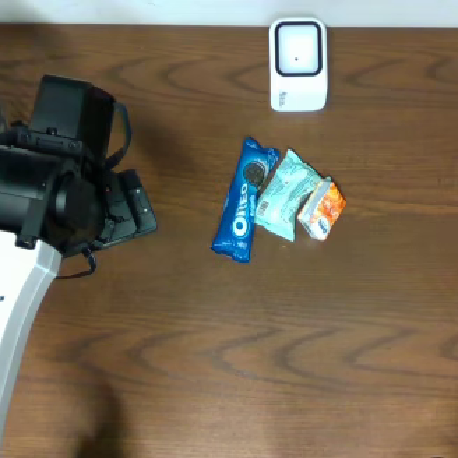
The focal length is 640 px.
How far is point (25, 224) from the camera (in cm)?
41.2
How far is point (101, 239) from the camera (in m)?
0.583
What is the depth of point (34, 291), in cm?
42.8
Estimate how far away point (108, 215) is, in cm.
56.1
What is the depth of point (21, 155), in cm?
43.6
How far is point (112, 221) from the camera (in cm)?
57.8
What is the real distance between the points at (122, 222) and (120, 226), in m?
0.004
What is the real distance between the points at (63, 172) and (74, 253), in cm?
18.3
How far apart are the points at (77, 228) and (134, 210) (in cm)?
14.3
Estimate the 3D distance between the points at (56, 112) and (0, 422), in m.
0.226
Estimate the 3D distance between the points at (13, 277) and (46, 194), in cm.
5.7
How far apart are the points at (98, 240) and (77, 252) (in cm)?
3.5
